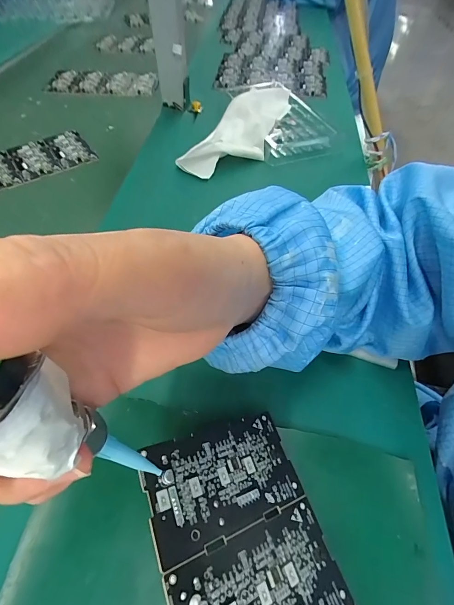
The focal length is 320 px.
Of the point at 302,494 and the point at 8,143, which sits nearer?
the point at 302,494

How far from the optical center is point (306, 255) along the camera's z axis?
137 millimetres

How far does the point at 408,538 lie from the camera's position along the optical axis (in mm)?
209

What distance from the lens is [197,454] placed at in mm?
189

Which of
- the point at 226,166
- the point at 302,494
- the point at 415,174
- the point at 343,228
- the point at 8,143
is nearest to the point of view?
the point at 302,494

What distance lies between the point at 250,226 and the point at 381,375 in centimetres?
21.5

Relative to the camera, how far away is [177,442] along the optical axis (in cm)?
18.8

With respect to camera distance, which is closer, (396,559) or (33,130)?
(396,559)

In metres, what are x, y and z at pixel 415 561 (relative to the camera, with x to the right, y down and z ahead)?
(0.120, 0.166, 0.203)

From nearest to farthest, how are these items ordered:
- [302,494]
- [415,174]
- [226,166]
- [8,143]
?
[302,494] < [415,174] < [226,166] < [8,143]

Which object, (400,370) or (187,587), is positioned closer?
(187,587)

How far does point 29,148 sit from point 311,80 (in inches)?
22.19

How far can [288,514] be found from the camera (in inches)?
7.55

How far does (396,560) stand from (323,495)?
0.177 feet

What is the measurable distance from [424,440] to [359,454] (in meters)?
0.057

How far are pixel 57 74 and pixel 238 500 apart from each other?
34.56 inches

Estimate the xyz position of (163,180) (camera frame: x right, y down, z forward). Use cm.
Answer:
(-9.3, -17.8, 46.5)

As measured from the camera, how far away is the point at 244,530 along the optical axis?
17.5cm

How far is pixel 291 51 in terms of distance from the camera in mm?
780

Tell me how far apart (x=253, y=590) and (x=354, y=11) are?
60.6cm

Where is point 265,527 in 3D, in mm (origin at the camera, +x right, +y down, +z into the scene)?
(22, 128, 181)

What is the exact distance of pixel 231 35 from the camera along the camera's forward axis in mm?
825

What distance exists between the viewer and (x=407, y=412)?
0.860 feet
